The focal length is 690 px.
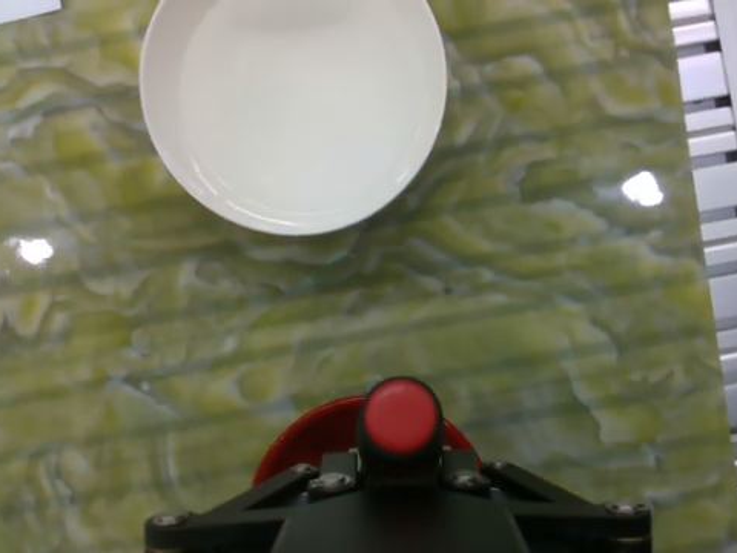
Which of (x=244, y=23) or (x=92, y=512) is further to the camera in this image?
(x=92, y=512)

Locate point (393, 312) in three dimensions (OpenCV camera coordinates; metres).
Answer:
(0.019, 0.026, 0.506)

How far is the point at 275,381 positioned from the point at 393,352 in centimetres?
8.9

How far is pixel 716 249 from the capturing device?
49.3 centimetres

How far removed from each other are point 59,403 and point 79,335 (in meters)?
0.052

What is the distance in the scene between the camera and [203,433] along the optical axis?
1.703 feet

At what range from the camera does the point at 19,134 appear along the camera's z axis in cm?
51.1

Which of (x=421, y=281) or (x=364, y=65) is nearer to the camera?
(x=364, y=65)

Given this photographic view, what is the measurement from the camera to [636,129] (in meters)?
0.489

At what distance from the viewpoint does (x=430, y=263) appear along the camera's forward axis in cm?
50.3

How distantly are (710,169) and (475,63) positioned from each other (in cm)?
18.7

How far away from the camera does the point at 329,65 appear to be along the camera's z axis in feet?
1.559

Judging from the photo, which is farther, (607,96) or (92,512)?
(92,512)

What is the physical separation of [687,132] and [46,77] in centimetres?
45.8

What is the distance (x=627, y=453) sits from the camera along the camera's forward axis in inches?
19.85

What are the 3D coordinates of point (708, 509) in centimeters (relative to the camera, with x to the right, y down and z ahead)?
(25.2, 17.3, 50.4)

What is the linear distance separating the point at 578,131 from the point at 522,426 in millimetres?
219

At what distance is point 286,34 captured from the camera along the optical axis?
474 mm

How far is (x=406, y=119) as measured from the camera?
45.3cm

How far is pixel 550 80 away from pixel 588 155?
0.199 ft

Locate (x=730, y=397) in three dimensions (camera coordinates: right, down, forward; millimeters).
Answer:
(266, 89, 499)
